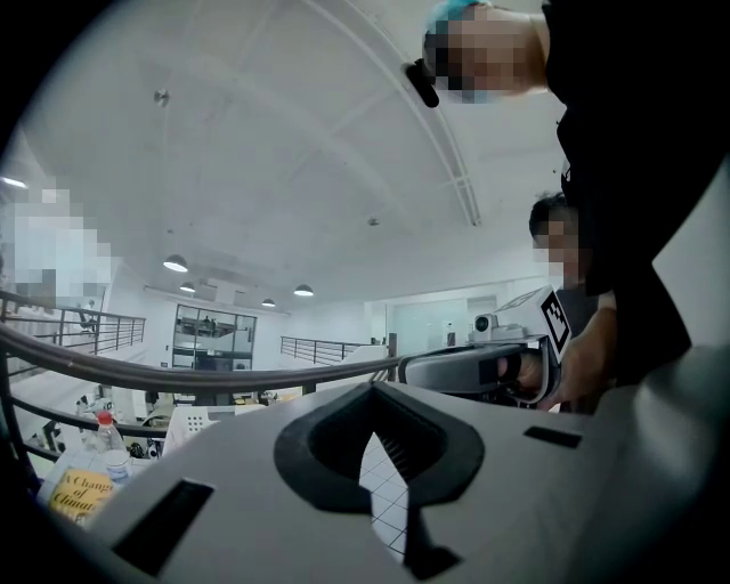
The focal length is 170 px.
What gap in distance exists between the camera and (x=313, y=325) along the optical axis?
6.30m

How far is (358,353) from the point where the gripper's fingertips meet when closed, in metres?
3.28

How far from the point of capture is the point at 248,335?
6.33 meters

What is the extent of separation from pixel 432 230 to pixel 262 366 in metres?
8.00

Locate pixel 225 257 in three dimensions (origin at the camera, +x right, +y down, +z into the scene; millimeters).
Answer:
(-4511, -1228, 4540)

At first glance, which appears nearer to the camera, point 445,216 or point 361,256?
point 445,216

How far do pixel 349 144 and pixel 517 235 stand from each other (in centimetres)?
328.7

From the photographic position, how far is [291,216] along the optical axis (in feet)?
10.96

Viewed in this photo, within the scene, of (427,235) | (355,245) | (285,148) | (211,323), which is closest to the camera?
(285,148)

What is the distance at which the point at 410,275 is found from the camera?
3897 mm

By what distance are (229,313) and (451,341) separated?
25.296 ft

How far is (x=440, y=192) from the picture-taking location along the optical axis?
262.4 centimetres

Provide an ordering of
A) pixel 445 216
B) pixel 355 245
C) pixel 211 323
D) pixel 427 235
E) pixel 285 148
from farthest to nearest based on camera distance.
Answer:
pixel 211 323, pixel 355 245, pixel 427 235, pixel 445 216, pixel 285 148

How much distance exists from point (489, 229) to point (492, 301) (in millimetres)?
2475

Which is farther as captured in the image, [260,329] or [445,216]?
[260,329]

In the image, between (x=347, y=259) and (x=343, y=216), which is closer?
(x=343, y=216)

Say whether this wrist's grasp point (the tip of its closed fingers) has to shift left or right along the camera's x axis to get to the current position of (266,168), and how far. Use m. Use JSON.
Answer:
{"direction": "left", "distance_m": 1.625}

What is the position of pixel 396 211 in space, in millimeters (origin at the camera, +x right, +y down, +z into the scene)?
(568, -1620, 3103)

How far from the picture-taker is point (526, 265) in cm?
243.0

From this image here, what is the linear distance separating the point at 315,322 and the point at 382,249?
12.170 feet

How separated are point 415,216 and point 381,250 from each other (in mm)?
1355

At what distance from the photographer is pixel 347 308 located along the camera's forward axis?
17.857 ft

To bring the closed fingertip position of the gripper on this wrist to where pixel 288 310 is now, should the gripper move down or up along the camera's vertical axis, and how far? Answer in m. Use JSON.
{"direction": "down", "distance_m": 0.598}

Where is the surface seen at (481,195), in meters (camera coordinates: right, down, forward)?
(1.920, -1.673, 2.331)

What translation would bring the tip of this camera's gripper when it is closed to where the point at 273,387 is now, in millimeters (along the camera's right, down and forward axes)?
(-405, 336, 520)

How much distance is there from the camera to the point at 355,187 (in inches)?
105.87

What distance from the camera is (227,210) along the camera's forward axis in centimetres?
292.0
